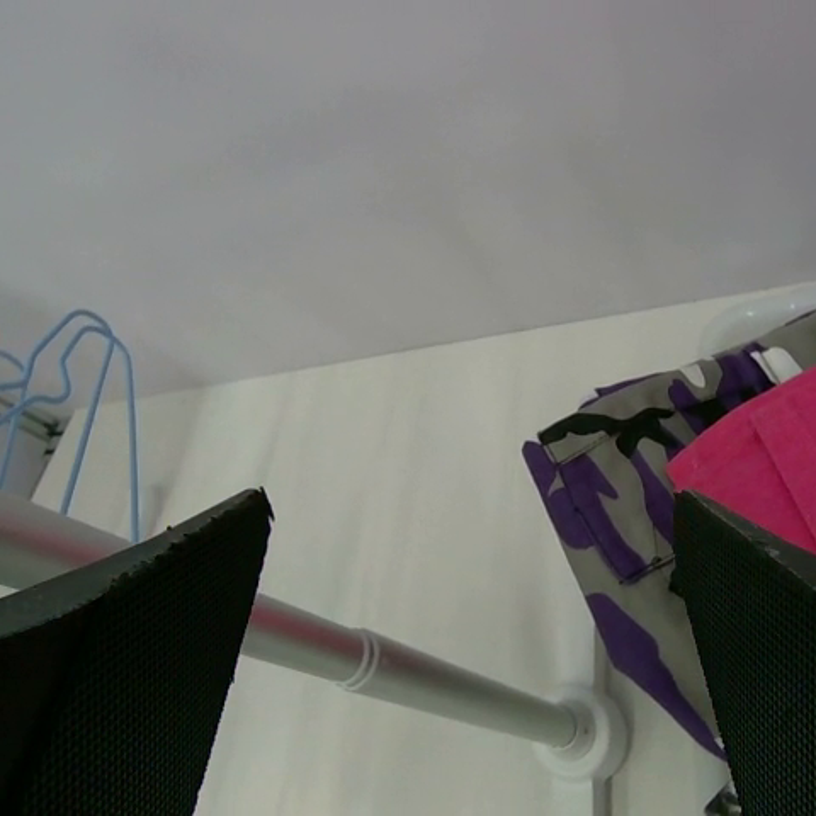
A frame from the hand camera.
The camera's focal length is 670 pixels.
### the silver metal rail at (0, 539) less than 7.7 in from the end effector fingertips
Yes.

